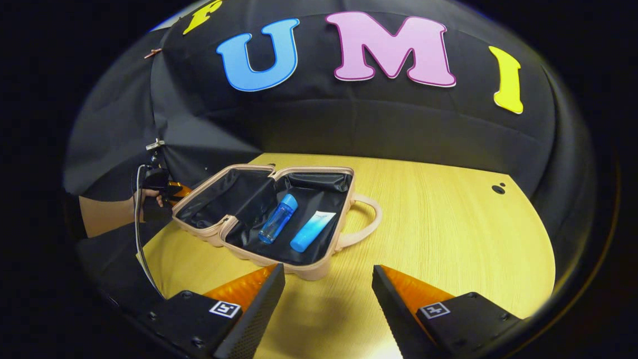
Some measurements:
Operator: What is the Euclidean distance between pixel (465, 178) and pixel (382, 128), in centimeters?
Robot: 35.8 centimeters or so.
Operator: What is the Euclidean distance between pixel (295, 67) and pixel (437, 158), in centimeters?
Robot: 60.8 centimeters or so.
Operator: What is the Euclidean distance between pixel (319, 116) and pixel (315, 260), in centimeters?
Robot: 51.0 centimeters or so.
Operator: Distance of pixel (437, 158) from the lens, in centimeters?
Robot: The depth is 55.1 centimeters.
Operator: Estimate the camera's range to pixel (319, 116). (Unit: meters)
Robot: It's about 0.591 meters away.
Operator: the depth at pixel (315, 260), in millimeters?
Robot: I'd estimate 312 millimeters.
